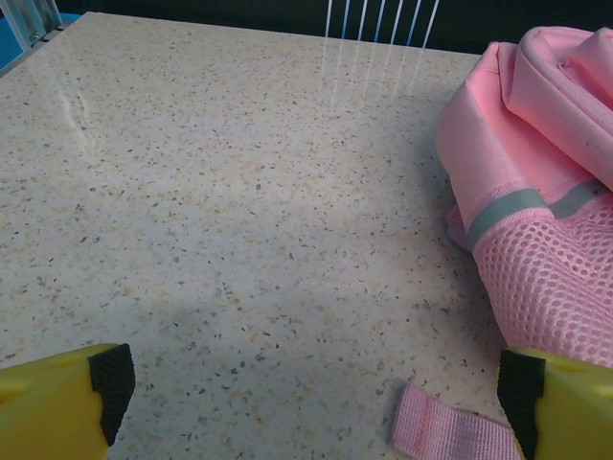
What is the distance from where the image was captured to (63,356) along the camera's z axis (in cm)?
8.3

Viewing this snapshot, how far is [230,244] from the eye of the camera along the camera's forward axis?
0.665 ft

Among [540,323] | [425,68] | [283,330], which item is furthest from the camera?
[425,68]

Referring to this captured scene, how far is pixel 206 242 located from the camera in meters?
0.202

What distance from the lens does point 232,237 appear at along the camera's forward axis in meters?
0.206

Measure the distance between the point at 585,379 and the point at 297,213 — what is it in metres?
0.167

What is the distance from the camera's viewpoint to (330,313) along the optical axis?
18.0 cm

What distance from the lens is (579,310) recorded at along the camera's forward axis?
12.8 cm

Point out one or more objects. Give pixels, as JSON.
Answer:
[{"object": "mesh side pocket", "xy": [546, 278]}]

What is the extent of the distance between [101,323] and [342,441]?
116 mm

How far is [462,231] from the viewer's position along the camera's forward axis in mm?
208

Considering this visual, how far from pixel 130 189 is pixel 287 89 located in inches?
6.34

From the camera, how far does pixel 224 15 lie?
411 mm

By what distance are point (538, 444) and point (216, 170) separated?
0.699ft

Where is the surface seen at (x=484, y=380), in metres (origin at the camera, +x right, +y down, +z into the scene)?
(0.078, 0.067, 0.163)

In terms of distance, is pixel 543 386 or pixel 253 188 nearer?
pixel 543 386

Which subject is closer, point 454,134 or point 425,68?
point 454,134

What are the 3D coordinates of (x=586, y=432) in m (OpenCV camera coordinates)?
(0.049, 0.035, 0.064)
